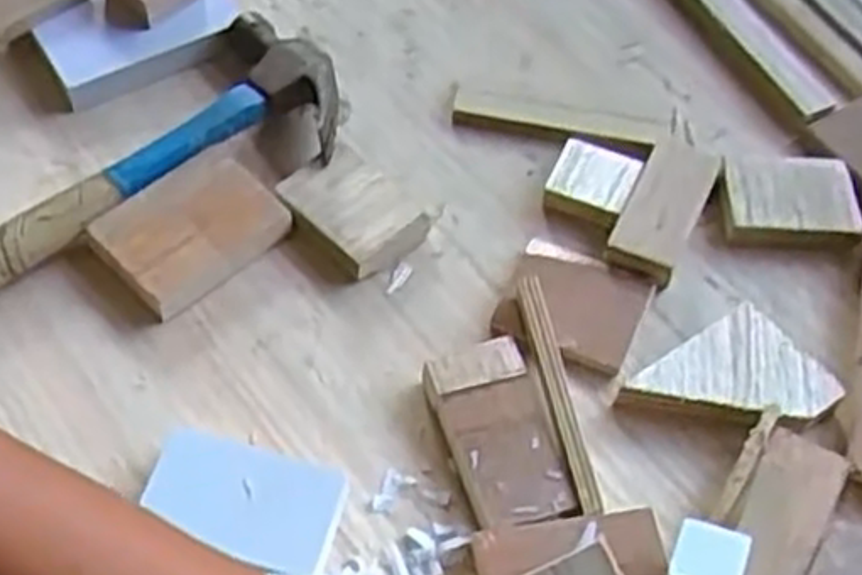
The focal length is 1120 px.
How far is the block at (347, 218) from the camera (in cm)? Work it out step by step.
Edges: (310, 161), (406, 255)
True span ≈ 6.8 cm
Span in the image = √((406 − 310)² + (255 − 161)²) = 134 px
Distance = focal length × true span / span in the image = 1120 × 6.8 / 134 = 56.8 cm
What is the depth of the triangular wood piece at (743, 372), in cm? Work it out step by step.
Edges: (643, 367), (843, 398)
True span ≈ 9.1 cm
Span in the image = √((843 − 643)² + (398 − 367)²) = 202 px
Distance = focal length × true span / span in the image = 1120 × 9.1 / 202 = 50.5 cm
